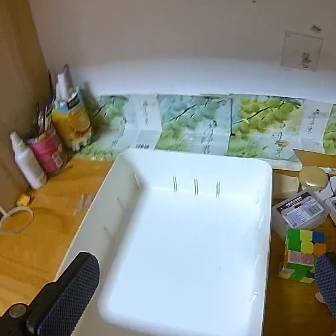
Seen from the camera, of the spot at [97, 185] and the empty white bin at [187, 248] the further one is the spot at [97, 185].
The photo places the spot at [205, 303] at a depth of 12.1 inches.
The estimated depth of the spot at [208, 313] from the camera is 11.7 inches.
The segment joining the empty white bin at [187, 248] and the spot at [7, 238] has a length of 14.4 inches.
